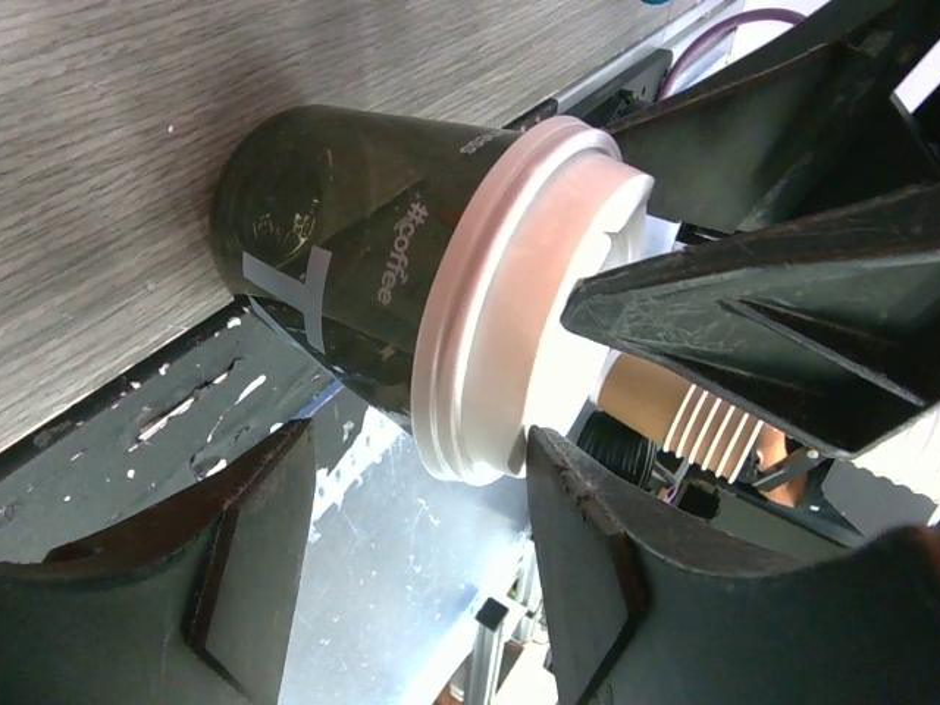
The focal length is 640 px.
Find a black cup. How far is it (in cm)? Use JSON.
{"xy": [348, 184], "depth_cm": 14.9}
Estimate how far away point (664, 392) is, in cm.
62.4
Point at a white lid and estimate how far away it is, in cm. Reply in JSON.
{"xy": [551, 223], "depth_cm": 12.5}
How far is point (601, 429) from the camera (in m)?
0.693
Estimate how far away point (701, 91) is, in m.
0.171
